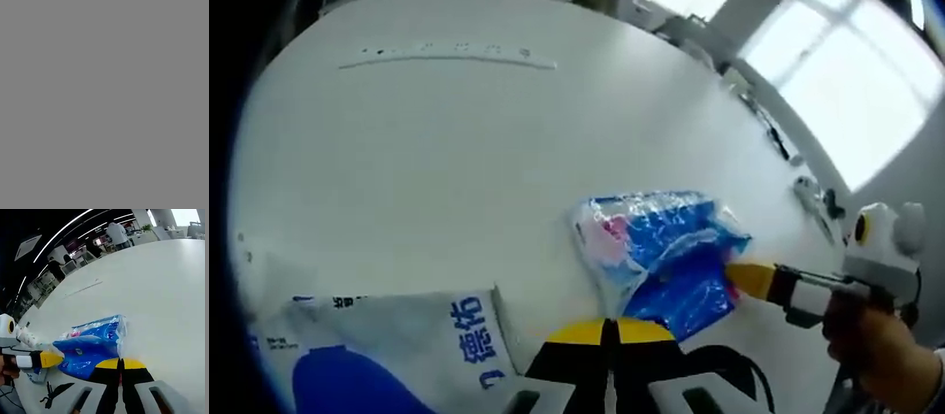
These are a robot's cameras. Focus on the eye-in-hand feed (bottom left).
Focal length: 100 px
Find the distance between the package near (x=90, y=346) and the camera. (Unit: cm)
It's about 13.4cm away.
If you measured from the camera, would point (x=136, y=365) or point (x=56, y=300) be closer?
It's point (x=136, y=365).
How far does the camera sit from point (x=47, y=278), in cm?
The camera is 436.8cm from point (x=47, y=278).
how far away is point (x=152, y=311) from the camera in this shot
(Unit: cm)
I'd estimate 14.5cm.
